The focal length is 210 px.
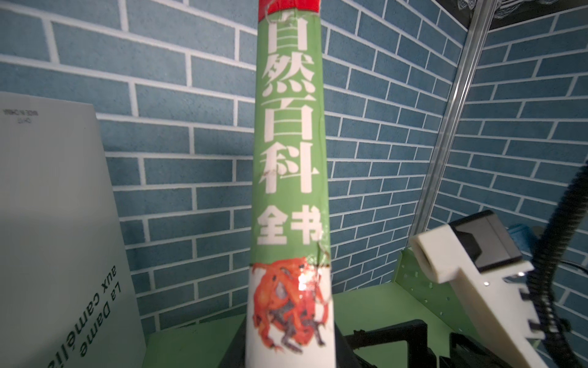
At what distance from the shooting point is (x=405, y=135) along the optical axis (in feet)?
1.816

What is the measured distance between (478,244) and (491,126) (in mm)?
650

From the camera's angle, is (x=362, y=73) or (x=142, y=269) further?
(x=362, y=73)

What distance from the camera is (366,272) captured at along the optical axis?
665mm

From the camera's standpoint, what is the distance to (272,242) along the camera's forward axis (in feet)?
0.195

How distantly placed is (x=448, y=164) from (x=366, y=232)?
0.342 m

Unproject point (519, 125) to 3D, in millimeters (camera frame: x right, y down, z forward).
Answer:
(581, -175, 514)

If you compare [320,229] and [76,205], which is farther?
[76,205]

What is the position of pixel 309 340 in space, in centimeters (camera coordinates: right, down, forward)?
(0.6, 3.4, 5.3)

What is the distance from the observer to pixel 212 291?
0.390 meters

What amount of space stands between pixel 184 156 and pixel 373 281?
68.5 centimetres

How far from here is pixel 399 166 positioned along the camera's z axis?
584mm

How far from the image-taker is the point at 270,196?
0.206ft

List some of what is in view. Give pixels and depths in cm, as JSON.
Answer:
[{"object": "plain white book", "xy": [57, 223], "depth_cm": 12.5}]

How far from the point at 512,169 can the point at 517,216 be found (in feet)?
0.370

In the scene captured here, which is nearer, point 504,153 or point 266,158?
point 266,158

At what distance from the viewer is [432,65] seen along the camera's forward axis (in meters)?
0.521

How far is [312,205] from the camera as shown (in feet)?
0.204
